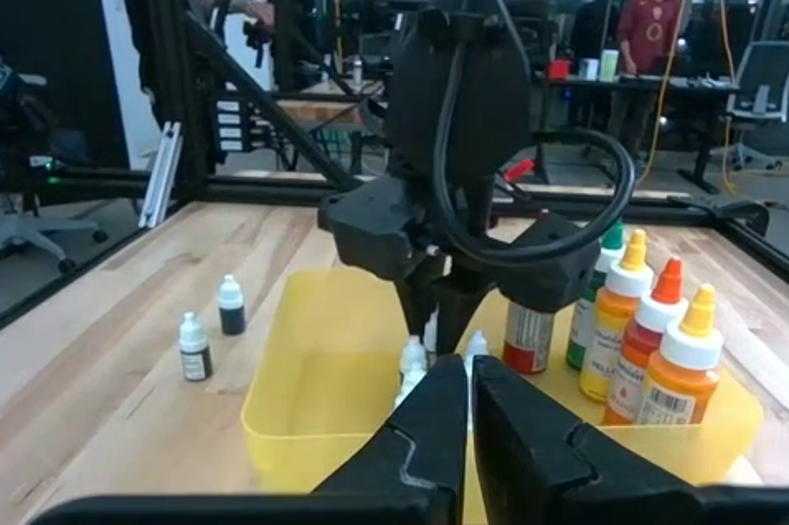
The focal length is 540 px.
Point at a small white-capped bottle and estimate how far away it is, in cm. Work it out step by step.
Pixel: (195, 359)
Endpoints: (188, 312), (199, 380)
Span in pixels = sqrt((199 - 188)^2 + (380 - 312)^2) = 69 px
True span ≈ 4.9 cm
Distance = focal length * true span / span in pixels = 540 * 4.9 / 69 = 38.3 cm
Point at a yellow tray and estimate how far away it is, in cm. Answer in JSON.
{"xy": [317, 408], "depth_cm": 35.5}
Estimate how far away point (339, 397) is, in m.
0.367
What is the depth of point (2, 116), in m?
0.683
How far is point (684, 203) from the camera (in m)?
0.779
